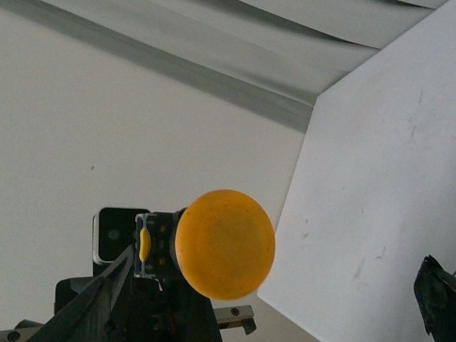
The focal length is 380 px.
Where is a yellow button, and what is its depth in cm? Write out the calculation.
Location: (225, 234)
Edges: (225, 190), (225, 299)
Span in pixels = 299 - 190 = 109 px
Actual span ~ 3.6 cm
Depth = focal length * actual span / span in pixels = 380 * 3.6 / 109 = 12.6 cm
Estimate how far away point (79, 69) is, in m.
0.795
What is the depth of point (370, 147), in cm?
55.5
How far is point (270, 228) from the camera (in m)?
0.132
